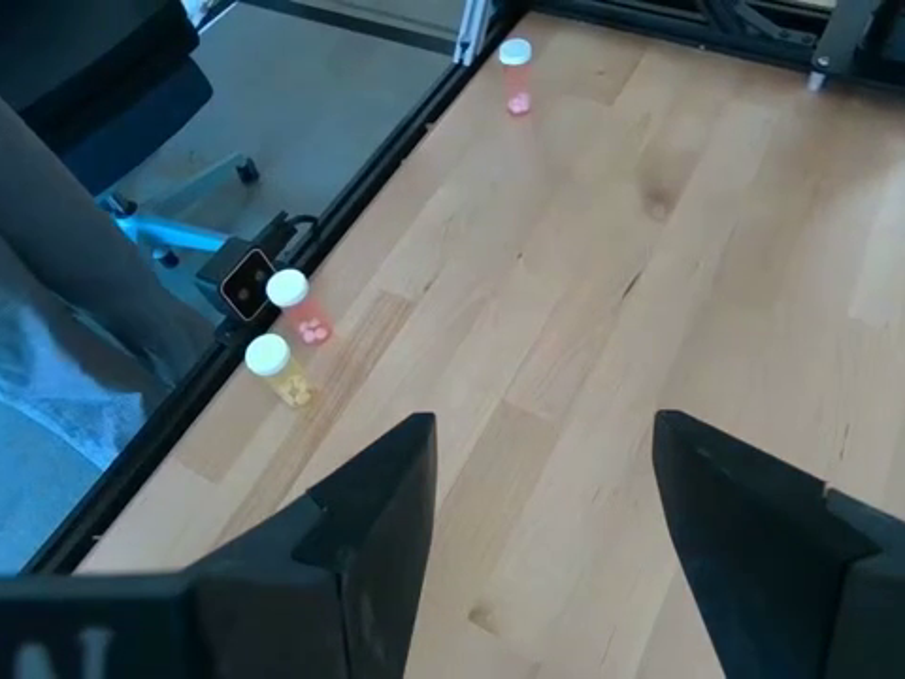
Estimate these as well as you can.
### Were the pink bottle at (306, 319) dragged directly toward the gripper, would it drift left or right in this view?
right

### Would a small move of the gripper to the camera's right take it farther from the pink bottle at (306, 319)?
yes

